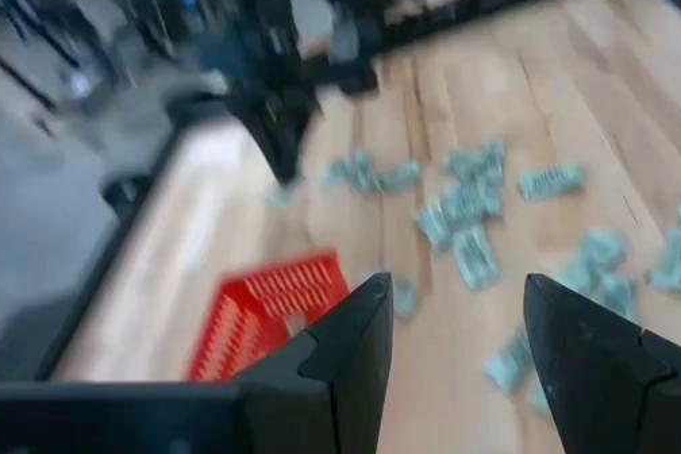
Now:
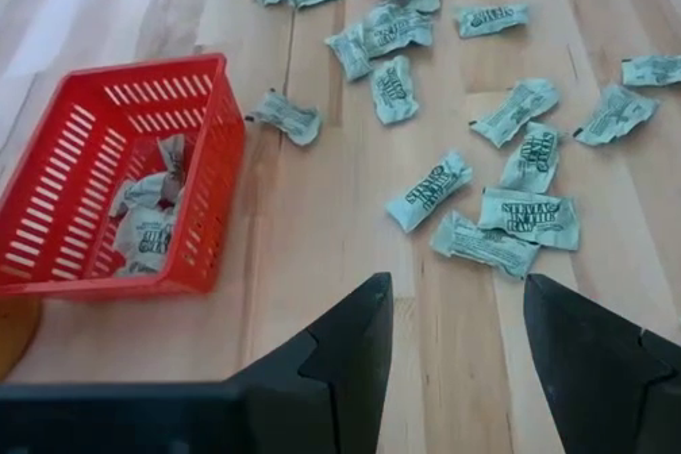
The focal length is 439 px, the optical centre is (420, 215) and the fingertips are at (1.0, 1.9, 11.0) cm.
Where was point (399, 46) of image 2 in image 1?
[473, 216]
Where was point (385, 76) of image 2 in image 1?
[466, 244]
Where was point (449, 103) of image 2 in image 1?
[524, 262]
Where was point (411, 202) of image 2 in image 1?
[504, 361]
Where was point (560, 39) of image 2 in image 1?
[615, 191]
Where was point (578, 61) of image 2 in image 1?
[637, 210]
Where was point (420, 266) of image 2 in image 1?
[521, 424]
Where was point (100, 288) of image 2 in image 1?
out of view
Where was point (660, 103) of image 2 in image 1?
out of view
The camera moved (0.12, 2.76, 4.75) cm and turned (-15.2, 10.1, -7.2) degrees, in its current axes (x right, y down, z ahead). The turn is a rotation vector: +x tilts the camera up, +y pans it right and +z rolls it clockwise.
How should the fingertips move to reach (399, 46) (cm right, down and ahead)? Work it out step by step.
Match in image 1: (473, 216)
Lens distortion: small
Without the rotation = (473, 216) rotated by (15.2, -10.1, 7.2) degrees = (403, 99)
Shift in y = 99 - 46 = 53 px
Pixels from centre = 99 - 215 = -116 px
Depth = (focal length * move down - pixels from centre * move ahead) / shift = (439 * 2.76 - (-116) * 4.75) / 53 = (1211.64 - (-551)) / 53 = 1762.64 / 53 = 33.3 cm
Right of the camera = (x - centre x) * depth / focal length = (399 - 420) * 33.3 / 439 = -1.6 cm
Down from the camera = (y - centre y) * depth / focal length = (46 - 215) * 33.3 / 439 = -12.8 cm
Offset = (right, down, depth) - fingertips = (-1.6, -12.8, 33.3) - (1.0, 1.9, 11.0) = (-2.6, -14.7, 22.3) cm
Is that point where the fingertips would close? no
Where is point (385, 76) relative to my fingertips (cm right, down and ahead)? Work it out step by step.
Match in image 1: (466, 244)
Lens distortion: small
Without the rotation = (466, 244) rotated by (15.2, -10.1, 7.2) degrees = (392, 127)
Shift in y = 127 - 76 = 51 px
Pixels from centre = 127 - 215 = -88 px
Depth = (focal length * move down - pixels from centre * move ahead) / shift = (439 * 2.76 - (-88) * 4.75) / 51 = (1211.64 - (-418)) / 51 = 1629.64 / 51 = 32.0 cm
Right of the camera = (x - centre x) * depth / focal length = (385 - 420) * 32.0 / 439 = -2.6 cm
Down from the camera = (y - centre y) * depth / focal length = (76 - 215) * 32.0 / 439 = -10.1 cm
Offset = (right, down, depth) - fingertips = (-2.6, -10.1, 32.0) - (1.0, 1.9, 11.0) = (-3.6, -12.0, 21.0) cm
Is that point where the fingertips would close? no
